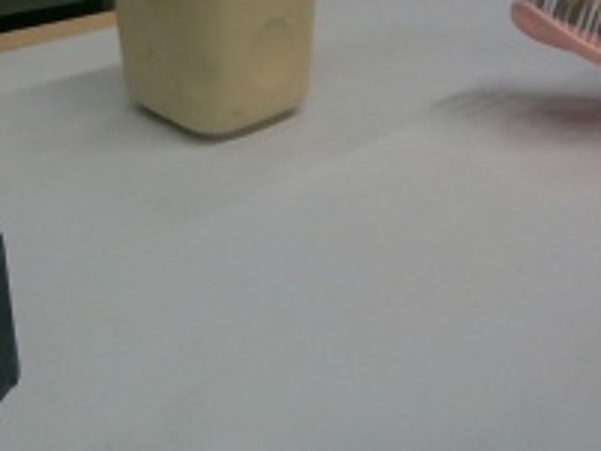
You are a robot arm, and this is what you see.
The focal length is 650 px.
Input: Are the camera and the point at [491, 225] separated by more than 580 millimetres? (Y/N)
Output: N.
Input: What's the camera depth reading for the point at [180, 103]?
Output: 322 millimetres.
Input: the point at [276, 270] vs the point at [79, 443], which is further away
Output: The point at [276, 270].
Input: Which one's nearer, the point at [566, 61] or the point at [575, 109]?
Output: The point at [575, 109].
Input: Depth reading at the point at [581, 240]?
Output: 276 millimetres.
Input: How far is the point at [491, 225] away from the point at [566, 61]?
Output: 236 millimetres.
